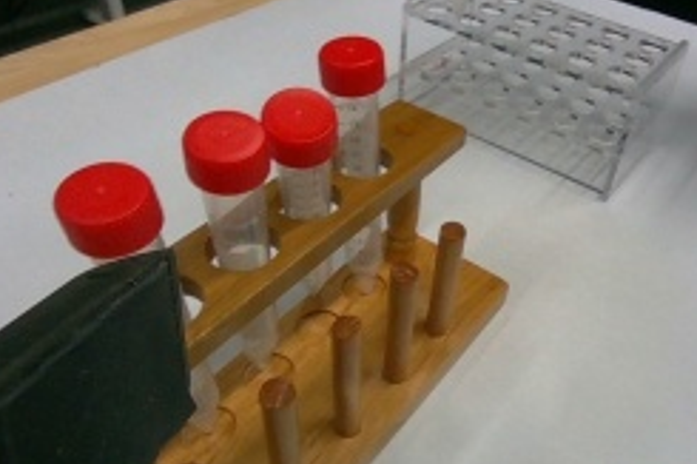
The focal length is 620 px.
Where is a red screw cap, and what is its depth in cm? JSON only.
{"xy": [103, 200], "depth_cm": 13.2}
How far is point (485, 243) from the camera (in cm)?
32.9
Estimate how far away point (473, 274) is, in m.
0.290
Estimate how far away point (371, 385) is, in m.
0.241
